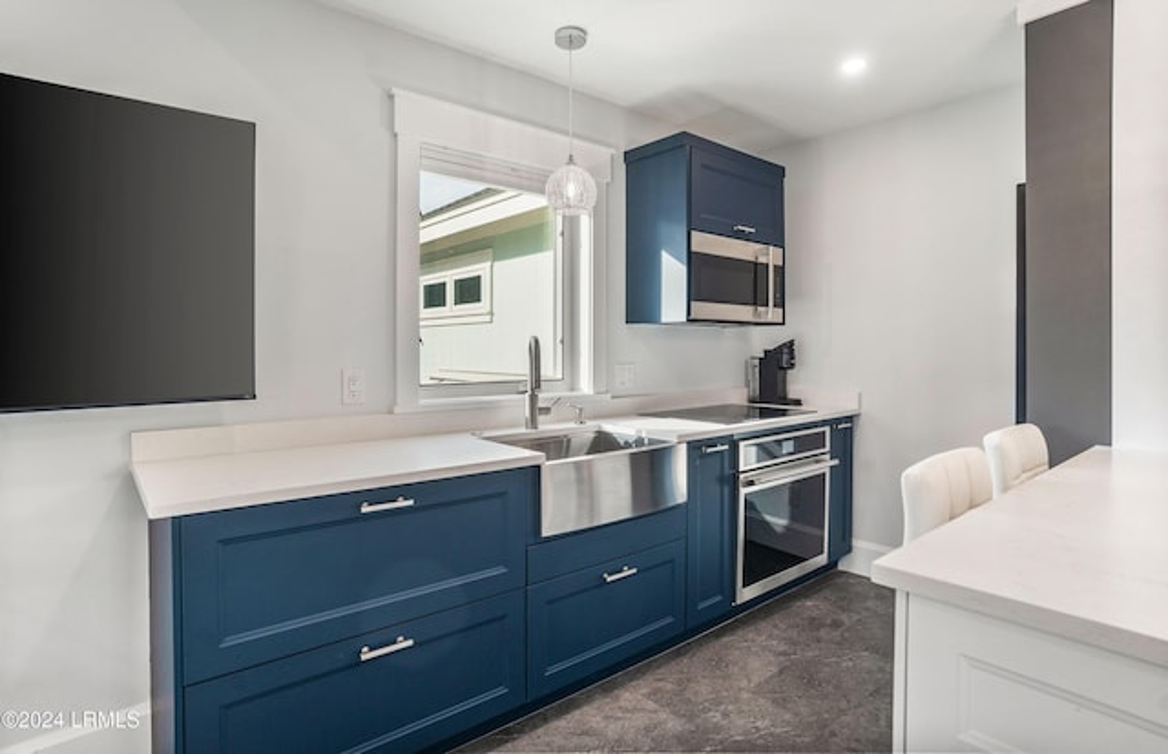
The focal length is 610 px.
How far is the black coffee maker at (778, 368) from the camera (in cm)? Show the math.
Opposite edges: (782, 342), (786, 405)
Actual size ≈ 36.8 cm
Size in the image = √((786 − 782)² + (405 − 342)²) = 63 px
Depth = focal length × actual size ÷ size in the image = 610 × 36.8 ÷ 63 = 356.3 cm
